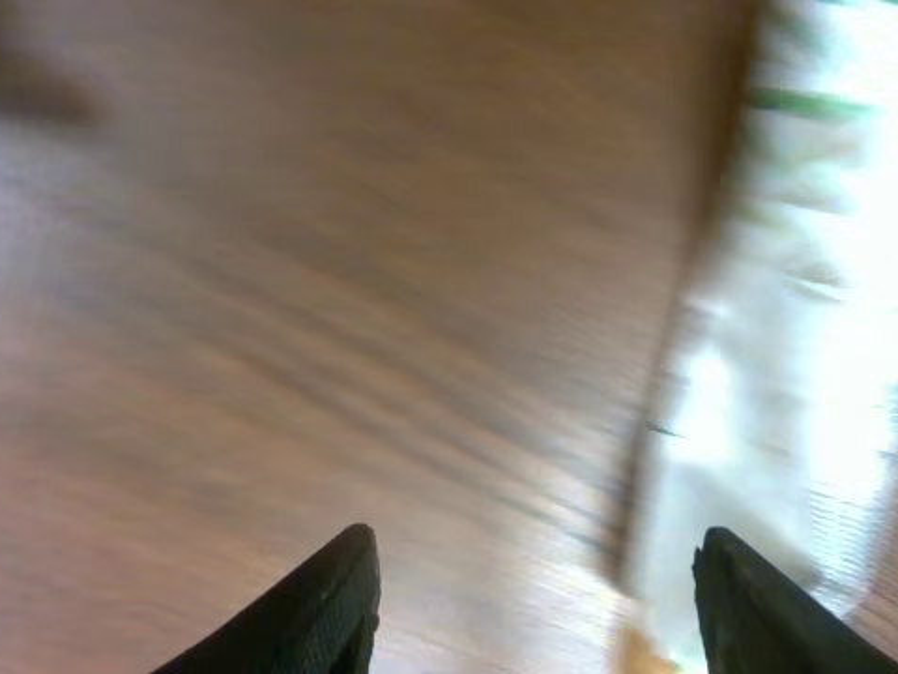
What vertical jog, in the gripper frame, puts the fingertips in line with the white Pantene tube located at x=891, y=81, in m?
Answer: 0.067 metres up
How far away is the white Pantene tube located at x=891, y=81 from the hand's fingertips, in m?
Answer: 0.129 metres
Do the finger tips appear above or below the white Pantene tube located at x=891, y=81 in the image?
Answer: below
